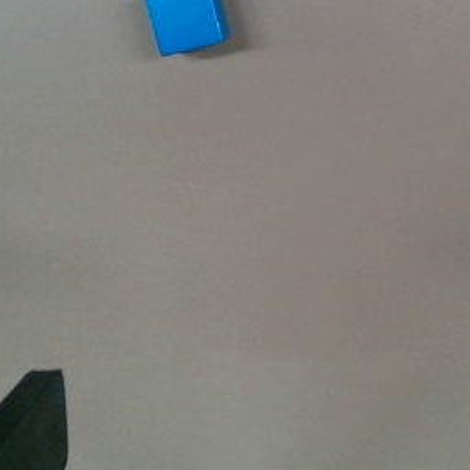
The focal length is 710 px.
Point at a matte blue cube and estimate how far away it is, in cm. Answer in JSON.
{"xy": [186, 13], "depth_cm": 52.8}
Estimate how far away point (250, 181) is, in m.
0.603
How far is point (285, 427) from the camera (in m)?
0.653
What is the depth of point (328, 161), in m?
0.599
